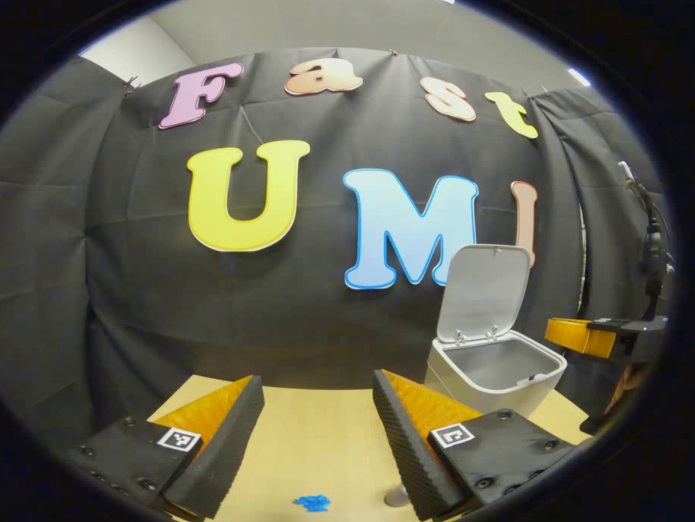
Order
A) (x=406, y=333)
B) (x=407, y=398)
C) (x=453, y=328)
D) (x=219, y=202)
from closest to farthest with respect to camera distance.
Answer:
(x=407, y=398) < (x=453, y=328) < (x=219, y=202) < (x=406, y=333)

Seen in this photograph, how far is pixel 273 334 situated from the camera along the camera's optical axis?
1.834ft

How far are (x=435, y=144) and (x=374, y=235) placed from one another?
37.5 centimetres

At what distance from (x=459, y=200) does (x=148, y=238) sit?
87.9cm

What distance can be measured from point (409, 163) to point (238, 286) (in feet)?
1.897

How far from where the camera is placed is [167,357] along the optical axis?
52.5cm

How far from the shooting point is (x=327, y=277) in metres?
0.572

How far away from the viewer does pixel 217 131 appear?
54.1 cm

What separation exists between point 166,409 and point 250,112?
997 mm

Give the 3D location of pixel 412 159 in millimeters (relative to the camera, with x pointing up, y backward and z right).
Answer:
(315, -595, 186)

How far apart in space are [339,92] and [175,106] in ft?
1.877

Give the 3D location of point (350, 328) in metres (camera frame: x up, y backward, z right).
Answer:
(-0.189, -0.580, 0.010)

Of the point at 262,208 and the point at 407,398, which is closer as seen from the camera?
the point at 407,398

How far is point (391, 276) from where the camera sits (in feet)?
1.899

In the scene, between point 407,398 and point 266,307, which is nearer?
point 407,398

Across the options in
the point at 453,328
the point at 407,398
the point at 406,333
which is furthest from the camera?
the point at 406,333

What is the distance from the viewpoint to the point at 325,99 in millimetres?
582

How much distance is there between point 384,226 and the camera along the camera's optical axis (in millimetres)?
577

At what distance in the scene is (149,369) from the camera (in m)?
0.510

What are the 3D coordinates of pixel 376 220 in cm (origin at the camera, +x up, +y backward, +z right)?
(11.2, -57.6, 7.1)

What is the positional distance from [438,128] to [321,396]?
95.9 centimetres

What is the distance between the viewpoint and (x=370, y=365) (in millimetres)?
592
